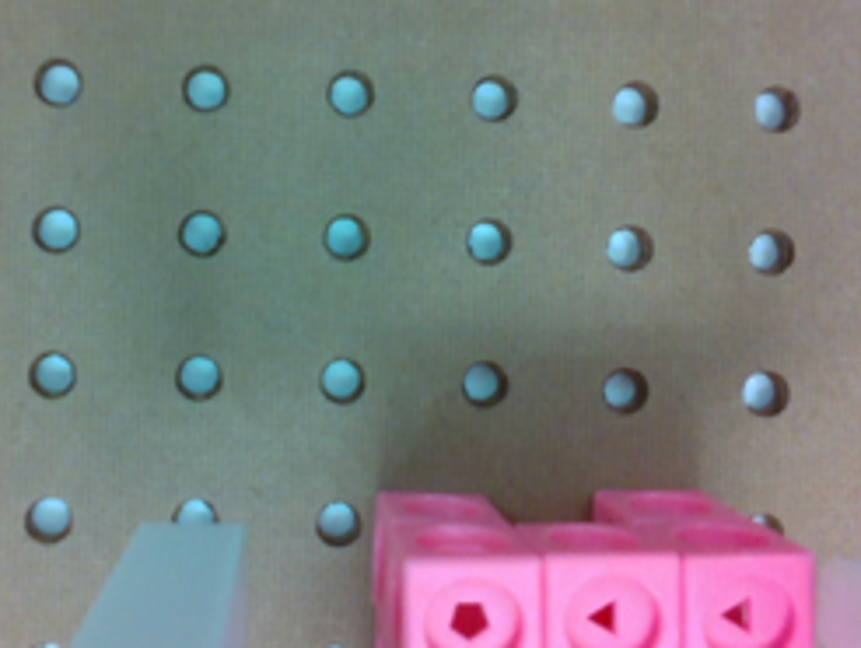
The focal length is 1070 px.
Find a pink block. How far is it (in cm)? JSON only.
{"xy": [610, 576], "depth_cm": 15.4}
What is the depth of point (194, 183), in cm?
18.8
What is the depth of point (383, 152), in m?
0.189
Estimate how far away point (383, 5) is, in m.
0.189
